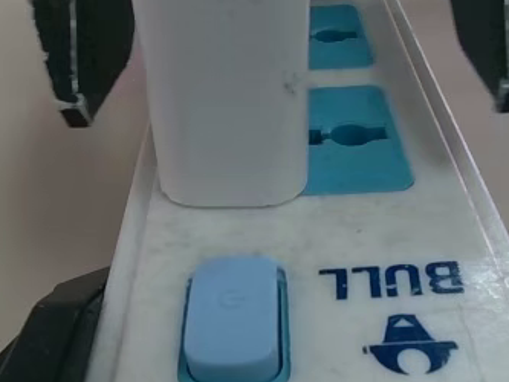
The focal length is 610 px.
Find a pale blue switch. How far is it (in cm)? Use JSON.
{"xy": [233, 339], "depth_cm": 6.7}
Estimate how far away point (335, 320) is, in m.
0.073
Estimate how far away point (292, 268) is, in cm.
8.0
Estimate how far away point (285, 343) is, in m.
0.070
